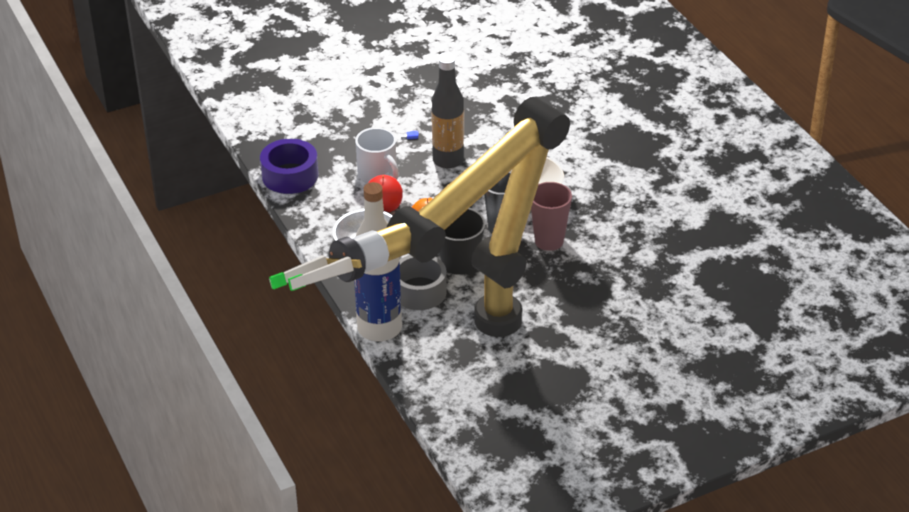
What's the distance between the mug at x=376, y=153 and the cup at x=462, y=242, in m? About 0.31 m.
From where the camera stands, is the point at x=319, y=395 or the cup at x=462, y=242 closer? The cup at x=462, y=242.
Would you say the bottle at x=378, y=282 sits under 4.6 m away from the camera? Answer yes or no. Yes.
